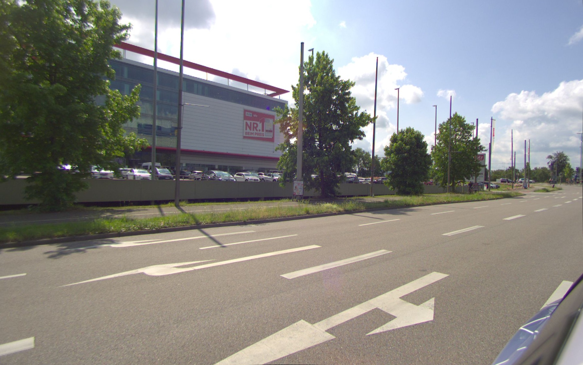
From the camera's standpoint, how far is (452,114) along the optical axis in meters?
36.0

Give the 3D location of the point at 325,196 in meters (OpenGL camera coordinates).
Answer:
(2.89, -1.25, -22.64)

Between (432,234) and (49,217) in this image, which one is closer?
(432,234)

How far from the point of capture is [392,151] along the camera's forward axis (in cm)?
3081

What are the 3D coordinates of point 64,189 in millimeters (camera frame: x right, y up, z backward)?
(-8896, -392, -12021)

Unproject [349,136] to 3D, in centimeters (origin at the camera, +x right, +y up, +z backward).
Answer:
(418, 273, -2020)

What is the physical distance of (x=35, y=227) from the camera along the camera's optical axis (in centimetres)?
761

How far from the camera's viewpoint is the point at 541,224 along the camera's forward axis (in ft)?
35.1

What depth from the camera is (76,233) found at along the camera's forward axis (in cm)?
773

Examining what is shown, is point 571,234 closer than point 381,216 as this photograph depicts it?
Yes

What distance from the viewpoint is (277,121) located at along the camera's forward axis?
69.7ft

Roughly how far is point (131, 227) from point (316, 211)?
755 cm

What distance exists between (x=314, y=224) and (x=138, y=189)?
13.2 m

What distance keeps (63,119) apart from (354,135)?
1795cm

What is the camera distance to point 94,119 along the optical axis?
38.3ft

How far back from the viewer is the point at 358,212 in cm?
1482

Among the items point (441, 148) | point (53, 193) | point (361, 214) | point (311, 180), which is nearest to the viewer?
point (53, 193)

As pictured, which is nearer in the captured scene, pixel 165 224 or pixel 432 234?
pixel 432 234

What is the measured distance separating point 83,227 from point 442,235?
9.83 meters

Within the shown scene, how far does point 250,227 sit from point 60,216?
6684mm

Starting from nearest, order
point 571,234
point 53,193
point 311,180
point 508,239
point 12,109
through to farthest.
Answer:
point 508,239
point 571,234
point 12,109
point 53,193
point 311,180

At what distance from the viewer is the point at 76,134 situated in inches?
440

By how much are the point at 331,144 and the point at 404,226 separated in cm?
1159
